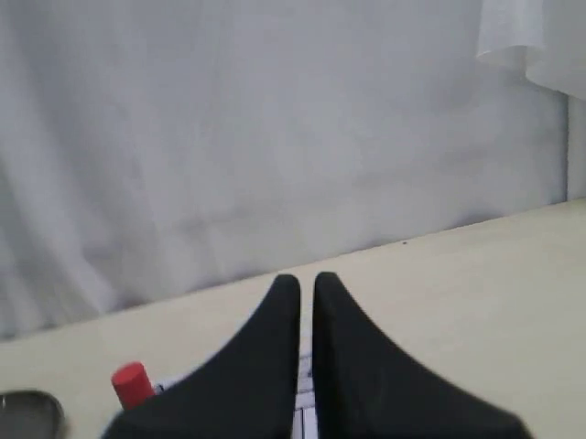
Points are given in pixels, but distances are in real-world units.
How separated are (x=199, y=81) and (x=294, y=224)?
25.6 cm

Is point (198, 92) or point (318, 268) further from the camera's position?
point (318, 268)

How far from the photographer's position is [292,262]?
2.401 ft

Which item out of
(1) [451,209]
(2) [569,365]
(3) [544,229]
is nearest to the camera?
(2) [569,365]

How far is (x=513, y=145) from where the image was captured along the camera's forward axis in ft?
2.23

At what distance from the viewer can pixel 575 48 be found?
59.6 cm

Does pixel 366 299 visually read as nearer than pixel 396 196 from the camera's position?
Yes

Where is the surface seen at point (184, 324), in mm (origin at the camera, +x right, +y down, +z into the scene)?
(-153, 176, 648)

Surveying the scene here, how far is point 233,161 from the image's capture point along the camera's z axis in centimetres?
67.3

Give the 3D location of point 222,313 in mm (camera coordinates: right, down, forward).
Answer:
(-99, 161, 648)

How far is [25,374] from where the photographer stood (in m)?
0.63

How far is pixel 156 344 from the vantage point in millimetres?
618

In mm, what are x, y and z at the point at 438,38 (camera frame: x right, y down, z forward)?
(201, -223, 624)

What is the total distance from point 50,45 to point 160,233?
0.990 ft

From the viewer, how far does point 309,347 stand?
52.1 centimetres

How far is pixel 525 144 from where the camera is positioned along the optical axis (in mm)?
681

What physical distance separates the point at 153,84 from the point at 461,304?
49.1cm

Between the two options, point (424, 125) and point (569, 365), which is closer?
point (569, 365)

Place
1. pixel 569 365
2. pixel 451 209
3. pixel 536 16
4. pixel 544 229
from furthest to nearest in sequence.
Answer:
pixel 451 209
pixel 544 229
pixel 536 16
pixel 569 365

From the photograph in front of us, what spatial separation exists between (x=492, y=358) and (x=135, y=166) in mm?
523

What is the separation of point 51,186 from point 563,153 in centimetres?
76.7

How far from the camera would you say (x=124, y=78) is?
626 mm

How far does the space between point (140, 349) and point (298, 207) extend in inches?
11.82
